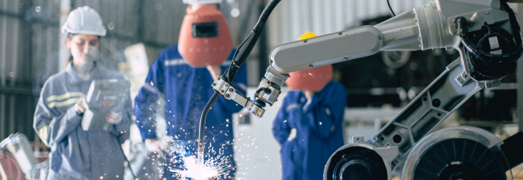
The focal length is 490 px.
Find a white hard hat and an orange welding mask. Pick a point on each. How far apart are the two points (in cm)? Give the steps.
White hard hat: at (84, 22), depth ≈ 288.0 cm
Orange welding mask: at (205, 38), depth ≈ 267.5 cm
Offset across the image ≈ 74.6 cm
Depth offset = 288.0 − 267.5 = 20.5 cm
Distance = √(offset across the image² + depth offset²) = √(74.6² + 20.5²) = 77.4 cm
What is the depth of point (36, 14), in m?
2.922
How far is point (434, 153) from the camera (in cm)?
210.4
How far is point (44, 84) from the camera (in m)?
2.877
